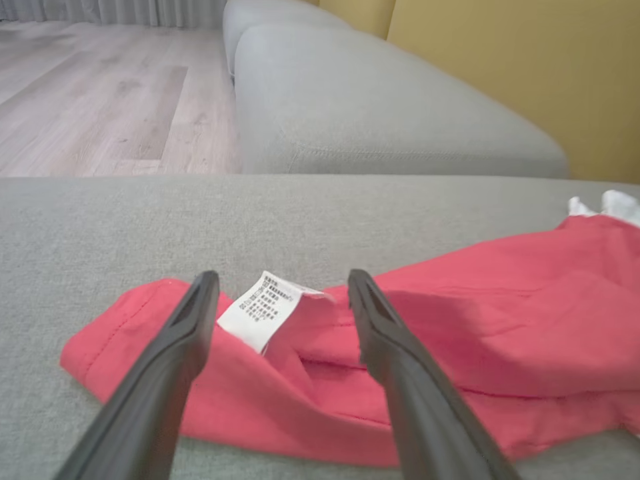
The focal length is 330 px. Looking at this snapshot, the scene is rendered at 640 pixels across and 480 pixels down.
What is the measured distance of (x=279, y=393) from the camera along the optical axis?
12.2cm

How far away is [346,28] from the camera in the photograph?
1.344 meters

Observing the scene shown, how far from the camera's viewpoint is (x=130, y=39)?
228.2 cm

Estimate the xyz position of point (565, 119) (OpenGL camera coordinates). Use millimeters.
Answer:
(473, 234, -679)

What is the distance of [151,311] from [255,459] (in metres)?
0.078

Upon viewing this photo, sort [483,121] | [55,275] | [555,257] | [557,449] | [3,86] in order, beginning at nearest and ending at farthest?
[557,449]
[55,275]
[555,257]
[483,121]
[3,86]

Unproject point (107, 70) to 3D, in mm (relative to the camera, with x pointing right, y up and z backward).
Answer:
(-1159, 934, -1666)

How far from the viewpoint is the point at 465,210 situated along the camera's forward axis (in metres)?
0.309

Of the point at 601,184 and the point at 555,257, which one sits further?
the point at 601,184

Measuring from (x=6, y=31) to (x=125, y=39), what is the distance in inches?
36.53

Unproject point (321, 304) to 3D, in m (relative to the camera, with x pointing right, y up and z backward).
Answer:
(0.001, -0.030, -0.151)

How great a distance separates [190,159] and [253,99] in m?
0.448

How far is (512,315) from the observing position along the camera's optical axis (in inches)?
6.51

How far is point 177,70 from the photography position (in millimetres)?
1814

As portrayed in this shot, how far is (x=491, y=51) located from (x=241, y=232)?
0.912m

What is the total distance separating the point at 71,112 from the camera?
1202 mm

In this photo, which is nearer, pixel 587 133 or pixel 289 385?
pixel 289 385

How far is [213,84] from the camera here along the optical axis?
1.691m

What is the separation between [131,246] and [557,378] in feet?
0.787

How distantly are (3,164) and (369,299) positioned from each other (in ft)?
4.170

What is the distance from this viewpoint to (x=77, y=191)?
0.848 feet

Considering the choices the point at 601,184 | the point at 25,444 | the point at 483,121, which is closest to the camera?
the point at 25,444

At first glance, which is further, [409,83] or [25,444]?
[409,83]
